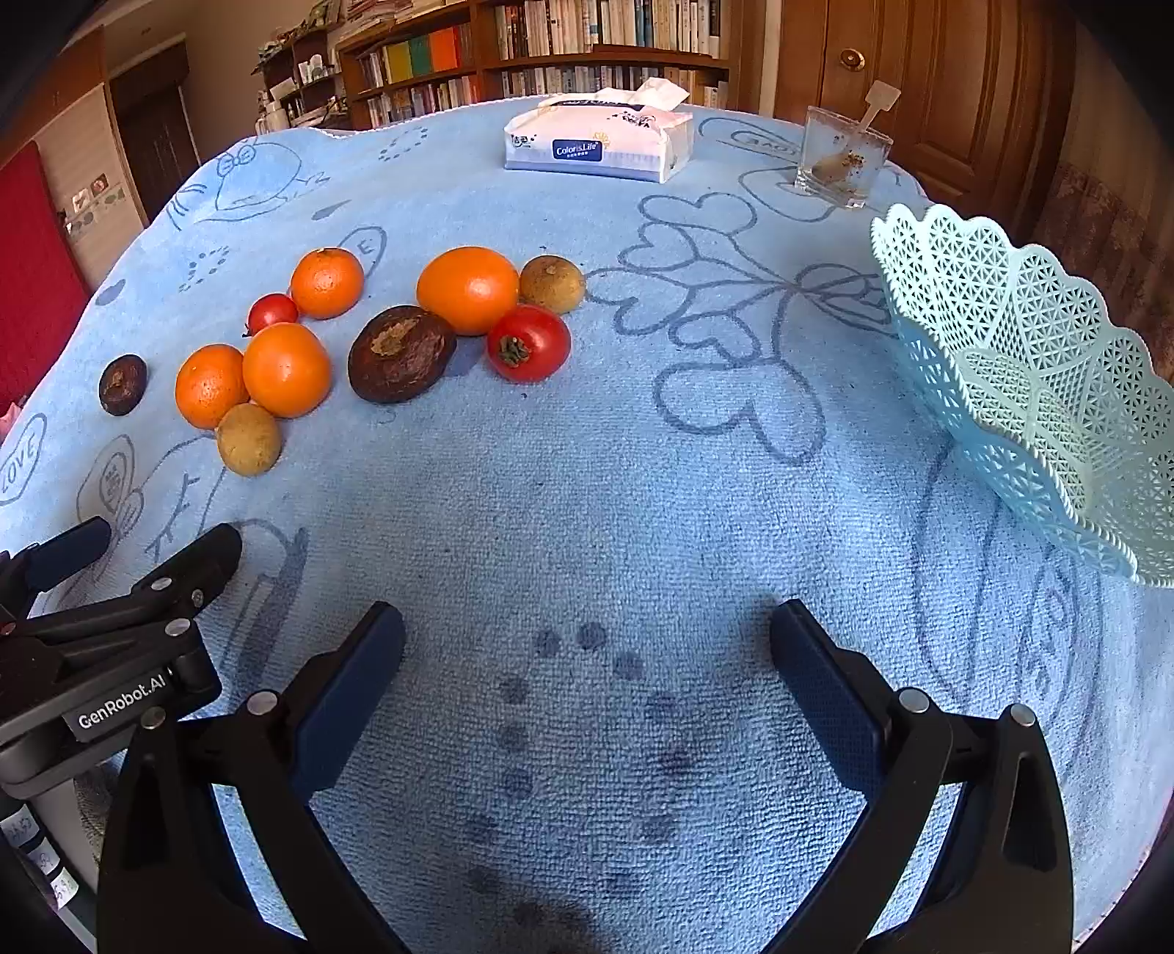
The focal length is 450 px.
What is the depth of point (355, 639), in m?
0.084
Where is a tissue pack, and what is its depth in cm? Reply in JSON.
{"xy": [621, 133], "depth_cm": 23.6}
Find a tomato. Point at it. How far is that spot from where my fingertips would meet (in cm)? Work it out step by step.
Where the fingertips would meet: at (586, 605), depth ≈ 12.9 cm
Tomato: at (527, 346), depth ≈ 14.1 cm
Ahead = object depth - fingertip depth = 14.1 - 12.9 = 1.2 cm
Right of the fingertips ≈ -1.9 cm
Down from the fingertips ≈ -8.0 cm
Straight-line distance = sqrt(ahead^2 + right^2 + down^2) = sqrt(1.2^2 + (-1.9)^2 + (-8.0)^2) = 8.3 cm
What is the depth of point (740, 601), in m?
0.110
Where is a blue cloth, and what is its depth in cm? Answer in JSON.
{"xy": [588, 759], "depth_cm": 8.7}
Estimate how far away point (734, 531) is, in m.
0.122
